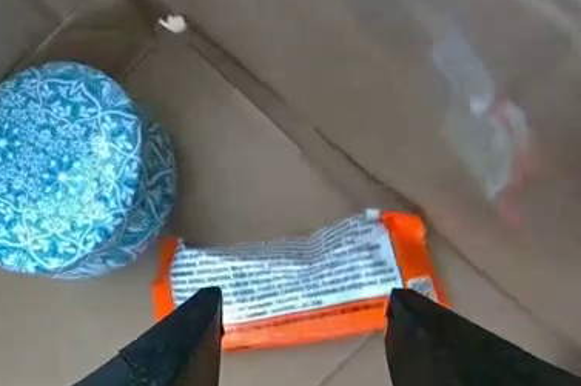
To bring the orange wrapped bar located at (x=298, y=279) to the blue patterned round tin located at (x=60, y=169), should the robot move it toward the left or the right side of the image?

Left

Would going 2.2 cm forward take the gripper's fingertips beyond the blue patterned round tin located at (x=60, y=169)? True or false?

False

Direction in the image for moving the blue patterned round tin located at (x=60, y=169) to the orange wrapped bar located at (x=298, y=279)? Answer up or down.

Down

If the camera-carrying gripper advances 8 cm, do the fingertips stop short of the point even with the orange wrapped bar located at (x=298, y=279)? True or false?

False

